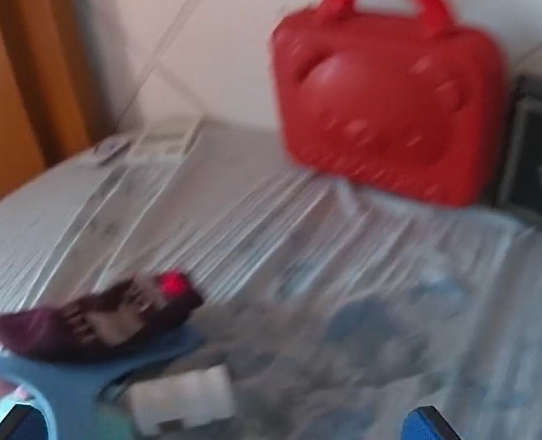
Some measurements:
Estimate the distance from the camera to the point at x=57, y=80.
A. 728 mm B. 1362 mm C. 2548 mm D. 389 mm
A
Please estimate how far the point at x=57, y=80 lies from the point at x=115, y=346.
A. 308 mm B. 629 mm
B
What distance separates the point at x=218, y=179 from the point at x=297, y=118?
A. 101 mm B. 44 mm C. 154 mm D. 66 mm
C
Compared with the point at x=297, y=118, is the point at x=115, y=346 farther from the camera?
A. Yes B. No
B
